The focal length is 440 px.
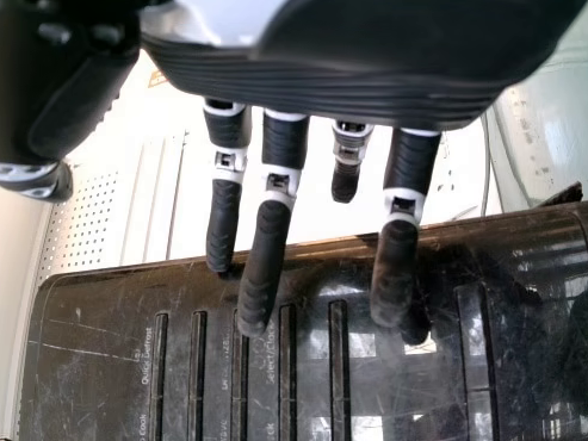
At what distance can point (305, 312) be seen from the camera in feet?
0.47

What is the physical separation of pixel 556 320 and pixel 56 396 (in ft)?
0.61

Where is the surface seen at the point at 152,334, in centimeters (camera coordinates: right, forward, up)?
(-5.3, 16.0, -4.2)

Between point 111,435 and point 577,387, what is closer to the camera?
point 577,387

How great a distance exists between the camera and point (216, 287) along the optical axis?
0.523ft

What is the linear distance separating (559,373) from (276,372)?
0.09m

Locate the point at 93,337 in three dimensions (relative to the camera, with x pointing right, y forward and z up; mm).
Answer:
(-81, 168, -47)

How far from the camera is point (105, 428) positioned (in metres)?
0.15

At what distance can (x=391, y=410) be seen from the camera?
4.77 inches

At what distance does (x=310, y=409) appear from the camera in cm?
13.0

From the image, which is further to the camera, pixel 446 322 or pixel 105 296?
pixel 105 296

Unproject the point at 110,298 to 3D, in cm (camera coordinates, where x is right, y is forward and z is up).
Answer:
(-7.5, 17.3, -3.1)

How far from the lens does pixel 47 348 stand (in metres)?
0.17

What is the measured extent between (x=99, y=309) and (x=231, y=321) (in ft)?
0.20

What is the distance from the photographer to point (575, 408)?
0.10 metres

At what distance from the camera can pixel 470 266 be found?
0.420ft

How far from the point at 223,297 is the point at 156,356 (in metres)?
0.03

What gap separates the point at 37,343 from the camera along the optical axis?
6.92 inches

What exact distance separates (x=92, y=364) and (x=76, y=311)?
2.5cm

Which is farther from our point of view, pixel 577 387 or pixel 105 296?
pixel 105 296
